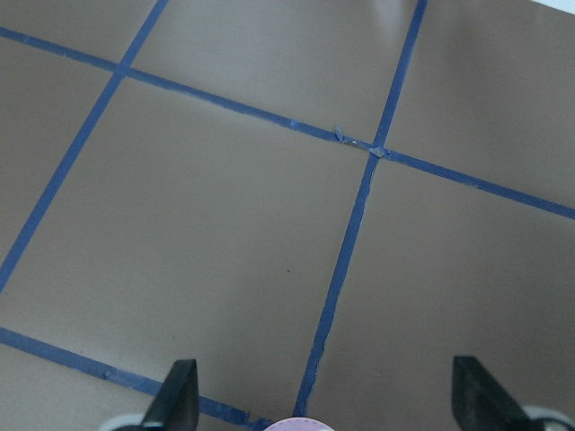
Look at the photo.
(1) How far from the surface at column 527, row 380 is the surface at column 90, row 27?
A) 49 centimeters
B) 24 centimeters
Solution: A)
(2) how far away is the surface at column 554, row 329 from the camera in this shot
A) 7 centimeters
B) 15 centimeters
C) 33 centimeters
D) 3 centimeters
Solution: C)
(3) What's the camera depth reading for the surface at column 260, row 387?
A) 58 centimeters
B) 15 centimeters
C) 30 centimeters
Solution: C)
(4) Please verify whether the lens is less than 62 centimeters from the surface at column 383, row 306.
A) No
B) Yes
Solution: B)
(5) Work out how far the surface at column 340, row 377 is from the camera's viewpoint.
A) 30 centimeters
B) 16 centimeters
Solution: A)
(6) Please determine how far apart the surface at column 554, row 329 and the surface at column 330, row 404 are.
A) 9 centimeters
B) 4 centimeters
C) 19 centimeters
D) 40 centimeters
Solution: C)
(7) How far off is the surface at column 527, row 380 from whoever took this picture?
A) 15 centimeters
B) 64 centimeters
C) 129 centimeters
D) 31 centimeters
Solution: D)
